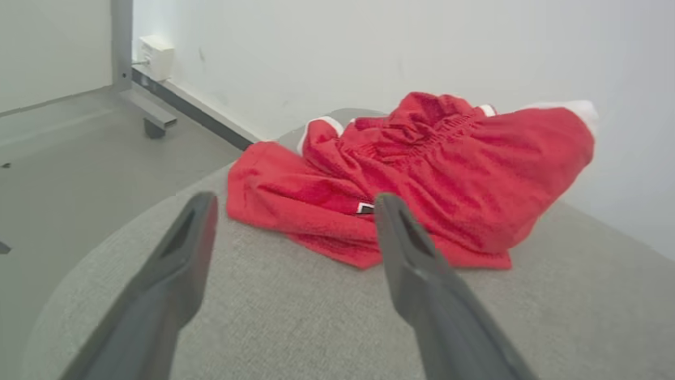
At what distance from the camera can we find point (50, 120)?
82.0 cm

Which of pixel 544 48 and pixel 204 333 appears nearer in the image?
pixel 204 333

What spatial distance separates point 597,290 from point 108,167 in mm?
824

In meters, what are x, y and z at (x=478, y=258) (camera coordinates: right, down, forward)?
(0.109, 0.053, 0.325)

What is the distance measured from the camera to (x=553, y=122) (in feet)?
1.014

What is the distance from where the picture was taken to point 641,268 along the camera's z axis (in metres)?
0.420

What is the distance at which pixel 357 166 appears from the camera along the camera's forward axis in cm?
33.5

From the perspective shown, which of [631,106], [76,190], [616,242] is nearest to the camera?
[616,242]

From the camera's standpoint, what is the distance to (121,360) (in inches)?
2.29

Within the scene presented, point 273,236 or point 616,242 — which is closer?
point 273,236

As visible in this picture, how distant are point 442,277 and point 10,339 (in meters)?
0.599

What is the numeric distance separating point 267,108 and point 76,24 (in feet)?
1.397

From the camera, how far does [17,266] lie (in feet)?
1.718

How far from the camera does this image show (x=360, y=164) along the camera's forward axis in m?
0.346

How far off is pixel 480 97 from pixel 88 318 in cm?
64.9

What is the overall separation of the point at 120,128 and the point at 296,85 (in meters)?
0.448

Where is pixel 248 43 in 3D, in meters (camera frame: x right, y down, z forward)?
(-0.194, -0.323, 0.843)

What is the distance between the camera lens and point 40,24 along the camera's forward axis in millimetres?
651

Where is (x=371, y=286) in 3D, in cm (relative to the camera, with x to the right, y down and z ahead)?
(2.4, 7.0, 29.3)

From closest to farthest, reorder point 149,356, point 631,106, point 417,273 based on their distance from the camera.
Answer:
point 149,356 → point 417,273 → point 631,106

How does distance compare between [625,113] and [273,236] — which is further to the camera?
[625,113]

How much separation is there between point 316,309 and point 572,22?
58.2cm

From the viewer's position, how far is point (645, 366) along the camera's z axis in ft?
1.012
